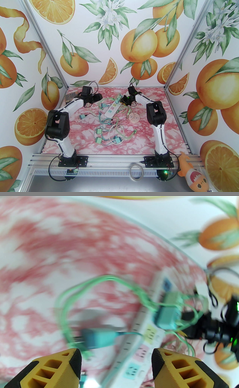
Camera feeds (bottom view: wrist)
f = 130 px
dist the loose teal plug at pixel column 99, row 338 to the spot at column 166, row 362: 0.119 meters
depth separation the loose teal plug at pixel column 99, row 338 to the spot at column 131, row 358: 0.038 meters
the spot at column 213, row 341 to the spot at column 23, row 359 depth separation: 0.077 meters
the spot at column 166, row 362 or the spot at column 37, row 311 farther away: the spot at column 37, row 311
